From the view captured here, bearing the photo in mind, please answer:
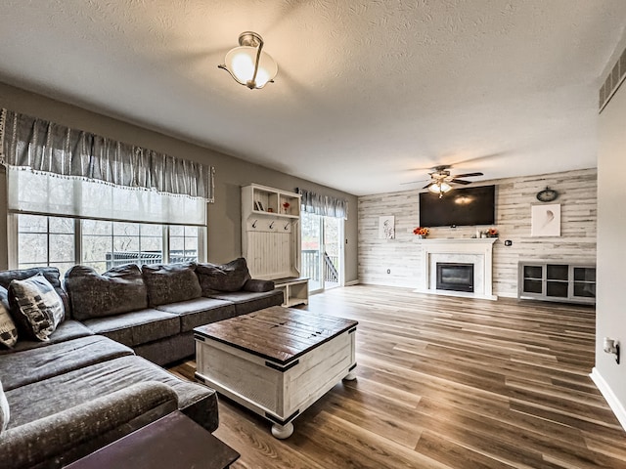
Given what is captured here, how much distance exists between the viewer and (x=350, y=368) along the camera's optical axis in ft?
7.53

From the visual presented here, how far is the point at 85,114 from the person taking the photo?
2740 mm

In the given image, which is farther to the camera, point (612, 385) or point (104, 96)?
point (104, 96)

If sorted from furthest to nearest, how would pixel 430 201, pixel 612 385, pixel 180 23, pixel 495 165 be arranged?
pixel 430 201 → pixel 495 165 → pixel 612 385 → pixel 180 23

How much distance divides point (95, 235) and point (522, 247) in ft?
22.9

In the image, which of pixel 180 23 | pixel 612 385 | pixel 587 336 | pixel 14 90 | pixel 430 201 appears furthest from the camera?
pixel 430 201

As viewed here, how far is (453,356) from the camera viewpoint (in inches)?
109

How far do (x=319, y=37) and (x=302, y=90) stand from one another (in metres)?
0.62

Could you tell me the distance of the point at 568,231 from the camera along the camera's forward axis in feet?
17.0

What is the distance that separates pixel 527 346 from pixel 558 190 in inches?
149

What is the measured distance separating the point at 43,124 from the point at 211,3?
6.79ft

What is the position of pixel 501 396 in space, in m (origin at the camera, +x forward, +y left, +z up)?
(2.06, -1.39, -1.19)

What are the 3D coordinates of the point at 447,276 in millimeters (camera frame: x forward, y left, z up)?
(6180, -2970, -918)

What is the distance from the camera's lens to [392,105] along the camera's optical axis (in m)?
2.62

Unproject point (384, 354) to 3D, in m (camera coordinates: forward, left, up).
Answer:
(2.83, -0.73, -1.21)

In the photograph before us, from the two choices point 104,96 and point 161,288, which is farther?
point 161,288

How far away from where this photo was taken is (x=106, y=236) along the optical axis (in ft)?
9.91

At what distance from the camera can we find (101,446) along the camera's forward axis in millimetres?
911

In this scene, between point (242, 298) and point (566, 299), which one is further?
point (566, 299)

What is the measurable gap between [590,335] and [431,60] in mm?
3718

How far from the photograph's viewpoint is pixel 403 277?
22.7 ft

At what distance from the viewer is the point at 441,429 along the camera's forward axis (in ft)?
5.62

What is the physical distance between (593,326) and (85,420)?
522cm
